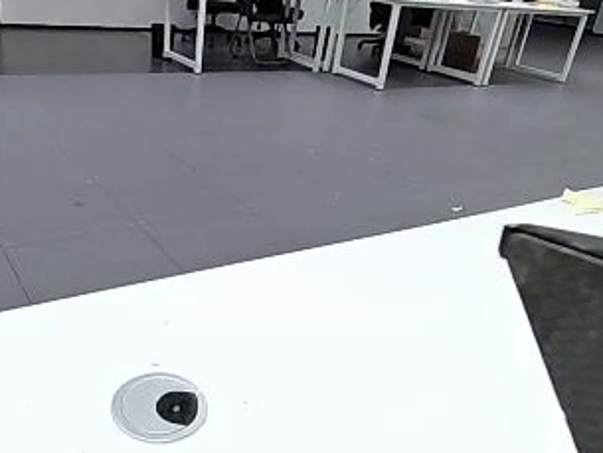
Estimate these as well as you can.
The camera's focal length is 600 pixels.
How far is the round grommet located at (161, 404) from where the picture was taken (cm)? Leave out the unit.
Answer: 38
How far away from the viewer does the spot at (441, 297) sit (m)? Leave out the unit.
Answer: 0.58
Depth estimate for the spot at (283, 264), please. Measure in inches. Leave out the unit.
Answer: 23
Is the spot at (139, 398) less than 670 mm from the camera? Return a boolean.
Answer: True
